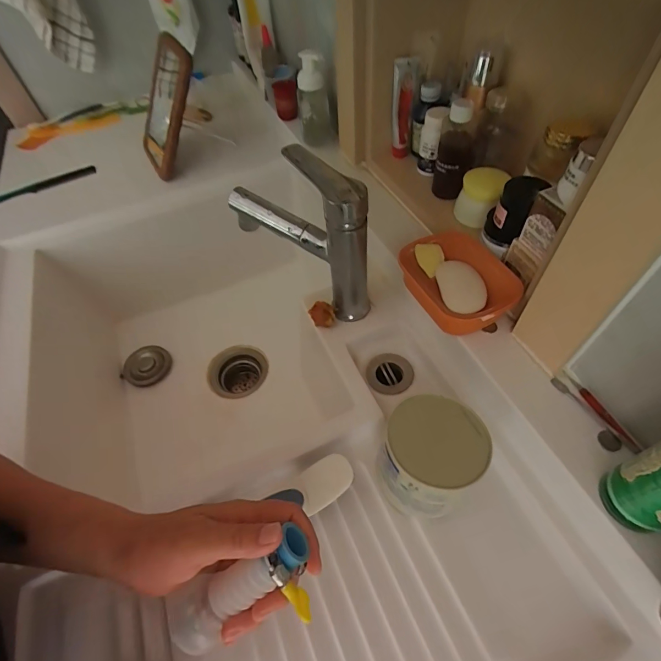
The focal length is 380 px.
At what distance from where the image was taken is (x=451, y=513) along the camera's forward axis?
1.218 feet

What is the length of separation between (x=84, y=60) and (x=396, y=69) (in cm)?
67.9

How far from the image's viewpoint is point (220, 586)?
0.254m

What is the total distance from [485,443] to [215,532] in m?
0.233

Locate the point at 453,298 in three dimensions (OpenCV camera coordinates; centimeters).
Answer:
(14.9, -3.9, 45.4)

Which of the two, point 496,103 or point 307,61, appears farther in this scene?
point 307,61

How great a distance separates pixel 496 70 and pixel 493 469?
47.2 cm

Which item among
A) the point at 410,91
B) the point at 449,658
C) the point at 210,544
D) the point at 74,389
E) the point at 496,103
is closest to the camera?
the point at 210,544

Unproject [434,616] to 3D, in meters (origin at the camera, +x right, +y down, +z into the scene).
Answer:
(0.091, 0.250, 0.328)

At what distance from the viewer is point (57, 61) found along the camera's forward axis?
30.08 inches

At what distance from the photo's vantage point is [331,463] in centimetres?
36.5

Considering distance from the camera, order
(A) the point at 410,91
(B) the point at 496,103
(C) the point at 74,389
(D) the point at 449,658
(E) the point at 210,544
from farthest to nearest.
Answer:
(C) the point at 74,389, (A) the point at 410,91, (B) the point at 496,103, (D) the point at 449,658, (E) the point at 210,544

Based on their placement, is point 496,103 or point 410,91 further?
point 410,91

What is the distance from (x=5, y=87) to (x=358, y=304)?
954 millimetres

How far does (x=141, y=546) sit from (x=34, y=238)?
0.600 m

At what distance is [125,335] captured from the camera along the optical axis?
0.783 metres

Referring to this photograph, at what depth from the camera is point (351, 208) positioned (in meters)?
0.361

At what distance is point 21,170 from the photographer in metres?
0.727

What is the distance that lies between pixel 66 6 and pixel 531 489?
1105 millimetres

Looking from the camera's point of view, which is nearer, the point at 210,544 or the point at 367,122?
the point at 210,544

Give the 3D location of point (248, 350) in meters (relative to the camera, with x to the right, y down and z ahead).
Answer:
(-0.158, 0.039, 0.722)

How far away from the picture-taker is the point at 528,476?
1.161 feet

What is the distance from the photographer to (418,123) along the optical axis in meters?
0.548
